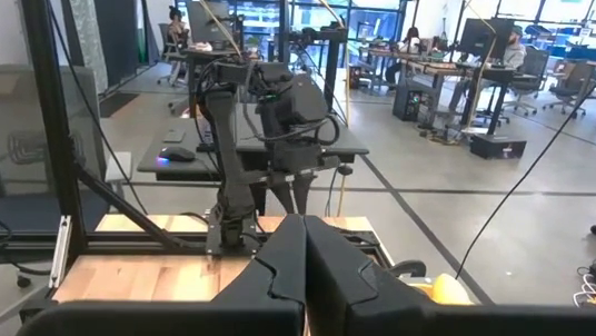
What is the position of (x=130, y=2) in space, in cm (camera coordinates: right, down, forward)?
(-277.5, -273.7, 574.8)

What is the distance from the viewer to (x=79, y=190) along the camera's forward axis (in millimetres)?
774

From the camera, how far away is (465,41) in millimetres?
4616

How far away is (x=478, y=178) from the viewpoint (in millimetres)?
3792

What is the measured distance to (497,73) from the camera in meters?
4.417

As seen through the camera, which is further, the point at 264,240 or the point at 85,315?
the point at 264,240

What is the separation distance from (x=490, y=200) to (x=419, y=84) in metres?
2.542

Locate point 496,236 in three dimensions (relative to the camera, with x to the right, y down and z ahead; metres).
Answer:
(1.475, 0.510, 2.787)

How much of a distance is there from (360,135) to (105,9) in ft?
14.121

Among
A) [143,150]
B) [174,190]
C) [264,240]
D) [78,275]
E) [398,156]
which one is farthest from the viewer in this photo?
[398,156]

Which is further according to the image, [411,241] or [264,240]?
[411,241]

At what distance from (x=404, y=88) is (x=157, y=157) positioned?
4972mm

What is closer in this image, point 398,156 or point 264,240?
point 264,240

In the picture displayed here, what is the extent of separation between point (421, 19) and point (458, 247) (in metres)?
4.193

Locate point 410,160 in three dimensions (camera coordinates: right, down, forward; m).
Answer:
(1.244, -0.081, 4.103)

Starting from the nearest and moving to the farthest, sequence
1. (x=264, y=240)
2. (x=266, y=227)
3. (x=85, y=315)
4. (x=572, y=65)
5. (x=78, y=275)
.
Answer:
(x=85, y=315) < (x=78, y=275) < (x=264, y=240) < (x=266, y=227) < (x=572, y=65)

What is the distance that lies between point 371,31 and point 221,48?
278.7 cm

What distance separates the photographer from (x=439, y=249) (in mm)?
2560

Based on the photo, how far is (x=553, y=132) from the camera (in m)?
5.274

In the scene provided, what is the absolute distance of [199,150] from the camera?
130.1 cm

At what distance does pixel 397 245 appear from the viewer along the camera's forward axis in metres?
2.569

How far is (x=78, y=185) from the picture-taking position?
759mm

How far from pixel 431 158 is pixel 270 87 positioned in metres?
3.910
